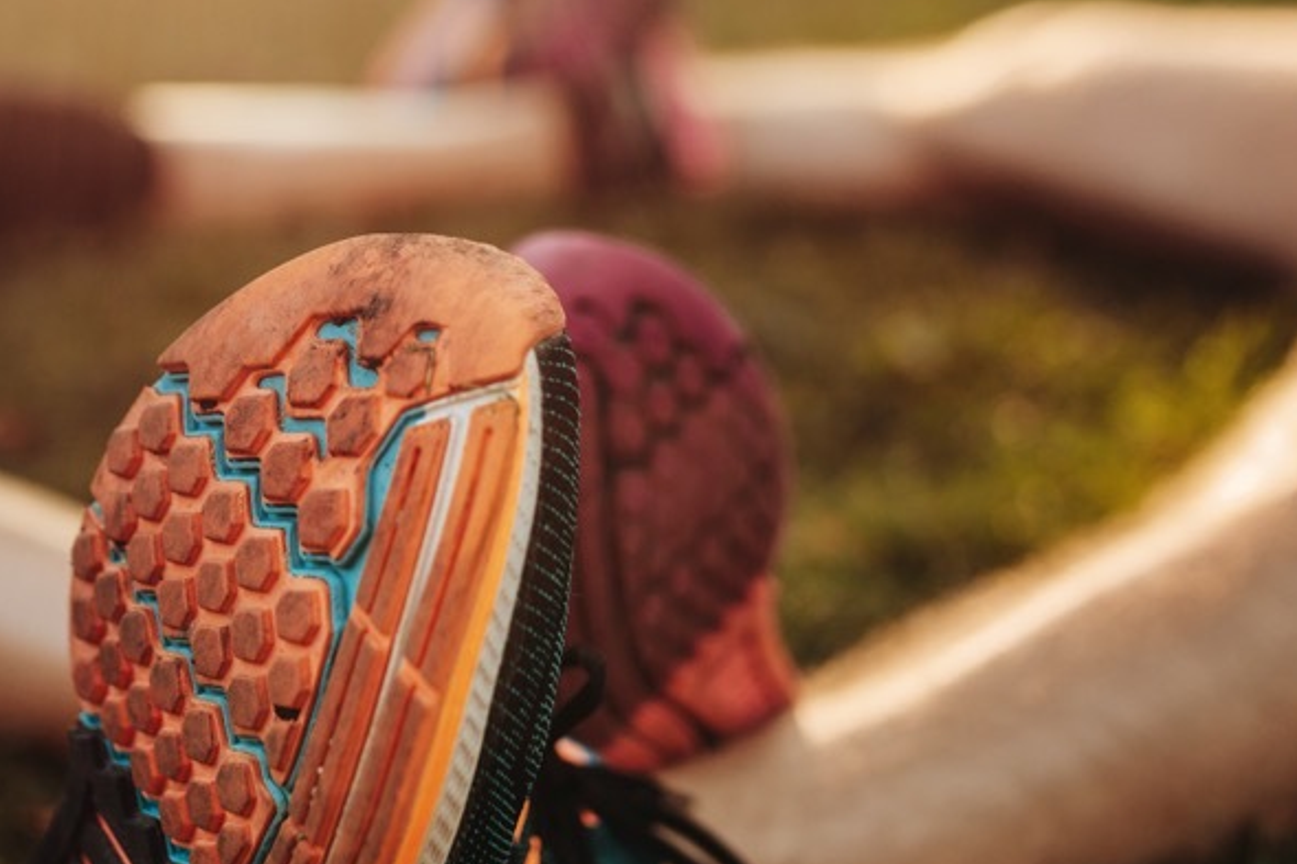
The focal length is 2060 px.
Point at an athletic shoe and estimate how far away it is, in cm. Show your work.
Position in the image: (671, 504)
Endpoints: (638, 247), (697, 752)
Apparent span = √((697 − 638)² + (752 − 247)²) = 508 px
True span ≈ 14.0 cm
Distance = focal length × true span / apparent span = 2060 × 14.0 / 508 = 56.8 cm
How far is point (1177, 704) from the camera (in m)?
0.595
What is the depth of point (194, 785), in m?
0.483
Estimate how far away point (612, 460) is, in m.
0.554
